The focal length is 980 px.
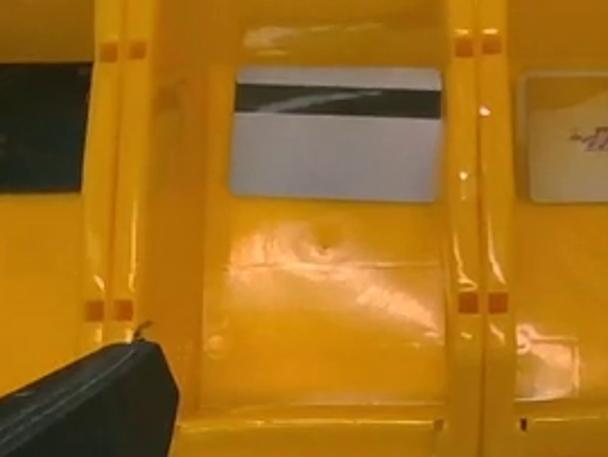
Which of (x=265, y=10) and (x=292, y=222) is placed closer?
(x=265, y=10)

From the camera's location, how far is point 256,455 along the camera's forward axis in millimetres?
357

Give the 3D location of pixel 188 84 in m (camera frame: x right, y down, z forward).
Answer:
(-0.044, -0.057, 0.406)

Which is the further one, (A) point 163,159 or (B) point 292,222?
(B) point 292,222

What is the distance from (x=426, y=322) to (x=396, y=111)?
0.09 metres

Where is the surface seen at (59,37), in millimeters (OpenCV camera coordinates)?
(-93, -75, 409)

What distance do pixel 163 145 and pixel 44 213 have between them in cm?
8.2

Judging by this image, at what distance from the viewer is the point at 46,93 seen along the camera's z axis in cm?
43.1

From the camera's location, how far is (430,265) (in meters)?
0.39

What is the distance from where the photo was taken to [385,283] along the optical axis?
0.40 meters

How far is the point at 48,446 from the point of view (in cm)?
11.5

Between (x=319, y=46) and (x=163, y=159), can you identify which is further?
(x=319, y=46)

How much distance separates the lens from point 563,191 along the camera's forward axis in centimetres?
39.0

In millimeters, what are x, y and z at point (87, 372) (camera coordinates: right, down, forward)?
(-27, 19, 132)

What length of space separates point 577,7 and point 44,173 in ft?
0.74

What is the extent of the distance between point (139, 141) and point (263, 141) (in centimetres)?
8.3

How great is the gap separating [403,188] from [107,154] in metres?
0.12

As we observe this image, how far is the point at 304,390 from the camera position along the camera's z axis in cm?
39.1

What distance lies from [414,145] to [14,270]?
0.554 feet

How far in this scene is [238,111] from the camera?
41.9 centimetres

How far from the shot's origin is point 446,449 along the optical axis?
341mm
